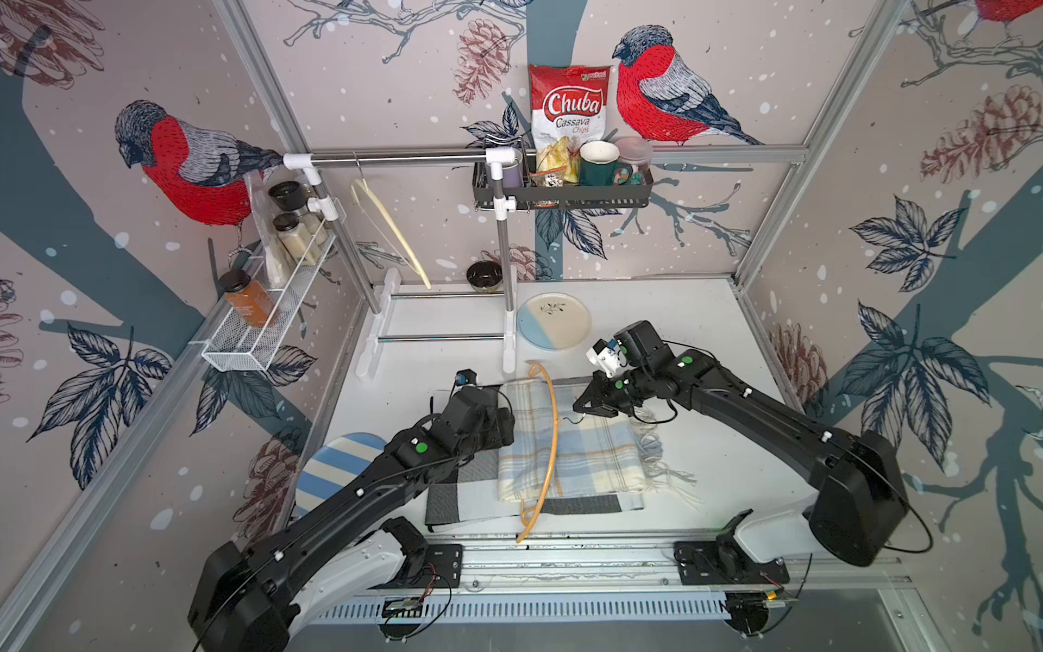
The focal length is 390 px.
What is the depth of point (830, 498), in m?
0.424
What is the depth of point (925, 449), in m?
0.696
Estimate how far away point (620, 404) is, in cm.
69.7
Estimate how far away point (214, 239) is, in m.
0.699
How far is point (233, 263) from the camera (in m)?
0.748
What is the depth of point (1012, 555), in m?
0.579
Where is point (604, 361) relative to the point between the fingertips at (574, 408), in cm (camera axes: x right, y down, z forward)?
5.8, -9.5, -0.9
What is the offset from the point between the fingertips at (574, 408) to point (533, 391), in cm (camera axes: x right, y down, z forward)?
-8.1, -0.5, 14.9
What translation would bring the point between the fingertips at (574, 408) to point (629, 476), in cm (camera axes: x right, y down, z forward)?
11.4, 14.4, 2.4
